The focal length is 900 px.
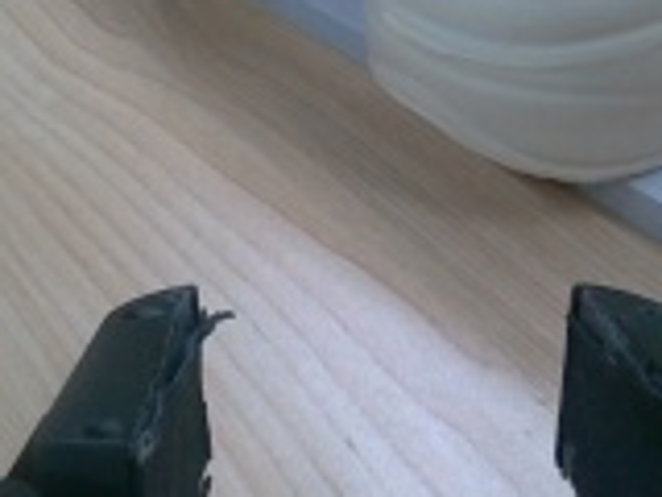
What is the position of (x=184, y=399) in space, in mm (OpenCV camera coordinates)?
(-15, 15, 89)

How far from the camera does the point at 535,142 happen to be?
0.188 m

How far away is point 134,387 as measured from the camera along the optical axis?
8.1 centimetres

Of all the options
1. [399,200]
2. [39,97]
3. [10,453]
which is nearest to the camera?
[10,453]

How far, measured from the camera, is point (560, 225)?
0.212 meters

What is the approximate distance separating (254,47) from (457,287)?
0.103 m

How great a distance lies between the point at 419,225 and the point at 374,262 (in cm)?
1.5

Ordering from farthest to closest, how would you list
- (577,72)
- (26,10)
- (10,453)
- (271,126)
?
(26,10) > (271,126) > (10,453) > (577,72)

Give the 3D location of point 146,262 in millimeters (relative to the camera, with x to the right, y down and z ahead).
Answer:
(-47, 4, 226)

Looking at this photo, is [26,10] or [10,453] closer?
[10,453]

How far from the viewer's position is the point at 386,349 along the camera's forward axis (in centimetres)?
20.1

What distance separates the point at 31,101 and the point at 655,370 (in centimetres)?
22.6

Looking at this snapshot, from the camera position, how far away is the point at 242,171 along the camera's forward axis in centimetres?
23.9

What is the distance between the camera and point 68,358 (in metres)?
0.214

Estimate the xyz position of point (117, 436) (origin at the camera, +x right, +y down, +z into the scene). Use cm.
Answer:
(-1.8, 1.6, 7.3)

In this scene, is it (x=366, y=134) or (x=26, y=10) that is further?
(x=26, y=10)

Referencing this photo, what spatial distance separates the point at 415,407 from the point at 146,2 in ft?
0.540

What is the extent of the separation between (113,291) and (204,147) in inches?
1.93

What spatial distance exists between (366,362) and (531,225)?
0.170 feet

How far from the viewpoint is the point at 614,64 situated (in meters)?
0.174

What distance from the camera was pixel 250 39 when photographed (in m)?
0.268

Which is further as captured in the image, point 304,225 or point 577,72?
point 304,225

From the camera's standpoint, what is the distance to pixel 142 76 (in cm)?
26.7
